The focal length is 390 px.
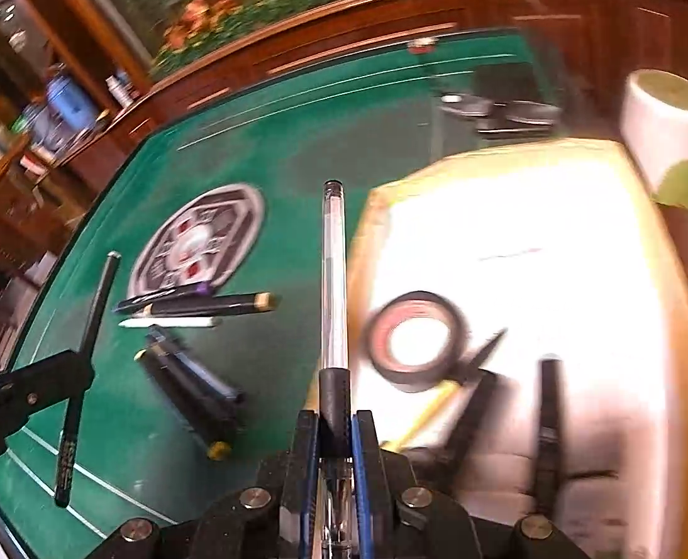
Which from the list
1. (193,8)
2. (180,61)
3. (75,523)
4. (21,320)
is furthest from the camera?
(21,320)

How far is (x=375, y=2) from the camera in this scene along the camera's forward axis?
0.99 metres

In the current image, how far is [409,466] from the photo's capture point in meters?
0.09

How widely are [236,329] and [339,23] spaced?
117.6cm

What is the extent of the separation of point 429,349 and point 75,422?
0.20 metres

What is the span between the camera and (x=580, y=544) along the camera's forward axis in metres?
0.10

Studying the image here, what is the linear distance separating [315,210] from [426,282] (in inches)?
5.81

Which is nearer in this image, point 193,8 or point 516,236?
point 516,236

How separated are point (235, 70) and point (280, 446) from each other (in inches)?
56.32

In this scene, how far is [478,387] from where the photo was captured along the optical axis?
166 mm

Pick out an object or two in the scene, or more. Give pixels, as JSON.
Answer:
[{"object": "yellow-rimmed tray", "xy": [677, 273]}, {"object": "clear pen", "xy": [334, 273]}, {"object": "white cylinder", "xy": [668, 116]}]

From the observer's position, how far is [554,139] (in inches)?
11.78

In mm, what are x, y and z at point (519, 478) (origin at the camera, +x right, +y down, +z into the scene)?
(78, 85, 140)

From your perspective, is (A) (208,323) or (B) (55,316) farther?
(B) (55,316)

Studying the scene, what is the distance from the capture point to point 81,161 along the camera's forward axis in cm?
150.0

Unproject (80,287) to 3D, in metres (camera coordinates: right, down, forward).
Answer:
(-0.401, 0.001, 0.492)

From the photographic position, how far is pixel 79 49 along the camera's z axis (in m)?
1.20

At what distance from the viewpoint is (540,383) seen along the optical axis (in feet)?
0.57
